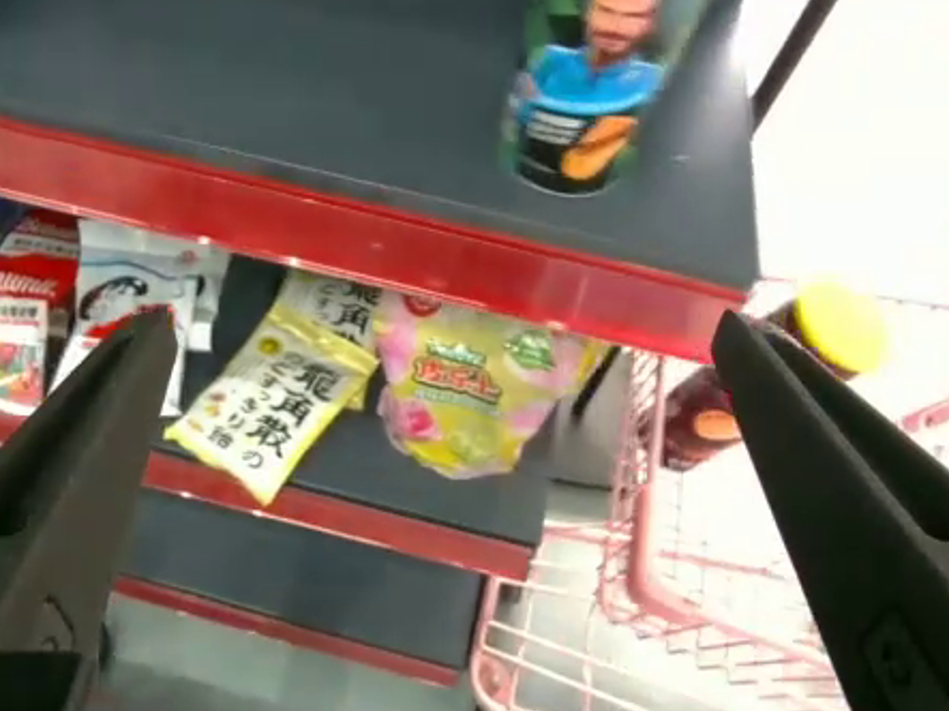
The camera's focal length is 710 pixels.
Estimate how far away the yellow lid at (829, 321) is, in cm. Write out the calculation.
True size ≈ 6.1 cm
Endpoints: (795, 307), (886, 345)
Size in pixels = √((886 - 795)² + (345 - 307)²) = 99 px
Distance from the camera = focal length × true size / size in pixels = 710 × 6.1 / 99 = 43.7 cm
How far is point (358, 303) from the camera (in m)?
0.768
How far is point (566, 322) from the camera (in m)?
0.335
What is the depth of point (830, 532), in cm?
8.8
